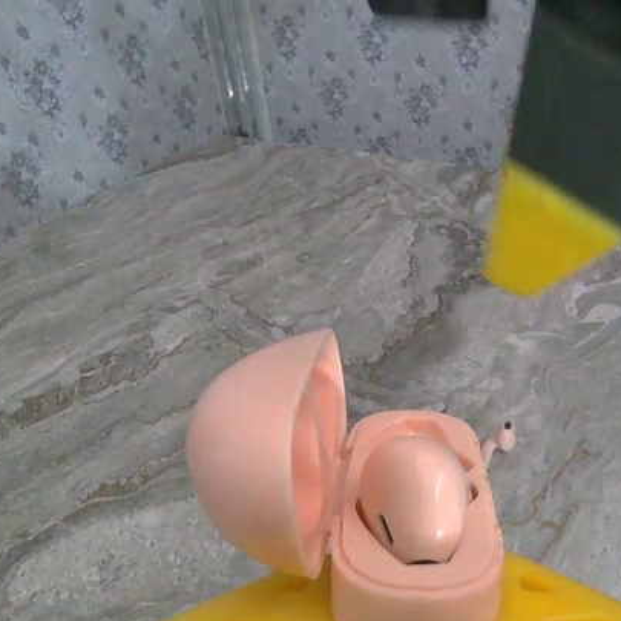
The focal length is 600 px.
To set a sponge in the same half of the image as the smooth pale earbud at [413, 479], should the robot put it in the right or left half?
Right.
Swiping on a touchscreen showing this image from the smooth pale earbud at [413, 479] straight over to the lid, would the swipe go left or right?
Left.
